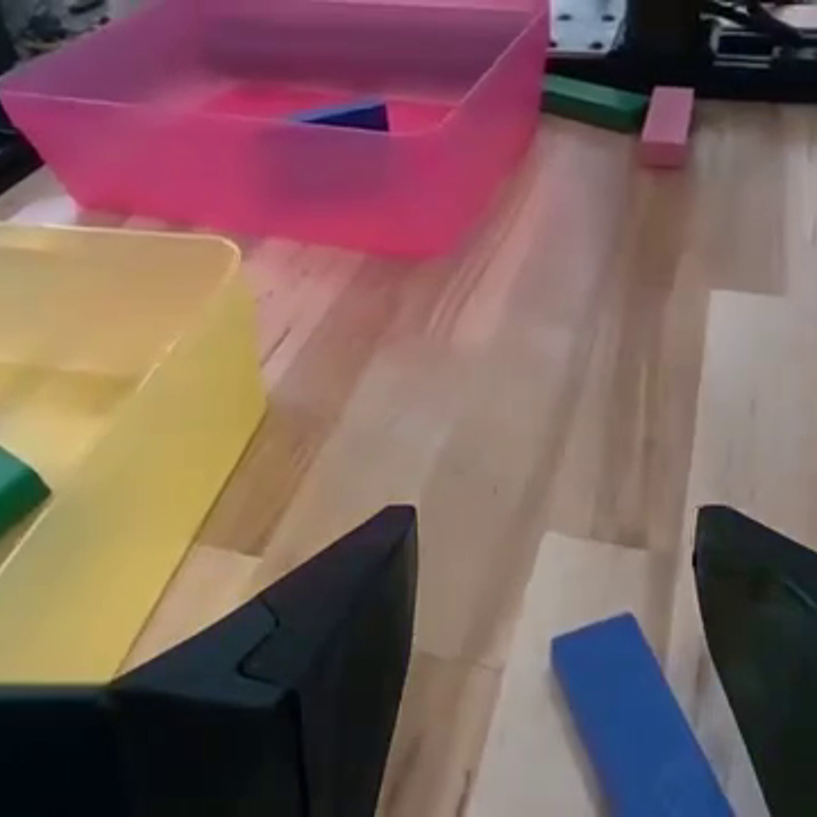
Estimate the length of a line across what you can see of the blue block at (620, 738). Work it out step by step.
Real size ≈ 2.5 cm
Endpoints: (589, 754), (678, 709)
Size in pixels = sqrt((678 - 589)^2 + (754 - 709)^2) = 100 px
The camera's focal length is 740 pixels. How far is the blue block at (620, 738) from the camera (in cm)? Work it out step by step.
Distance from the camera = focal length * real size / size in pixels = 740 * 2.5 / 100 = 18.5 cm
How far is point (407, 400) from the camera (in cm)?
29.0
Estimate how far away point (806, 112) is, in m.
0.441
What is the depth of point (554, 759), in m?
0.192
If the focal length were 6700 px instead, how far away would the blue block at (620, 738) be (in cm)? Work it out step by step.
Distance from the camera = focal length * real size / size in pixels = 6700 * 2.5 / 100 = 167.5 cm
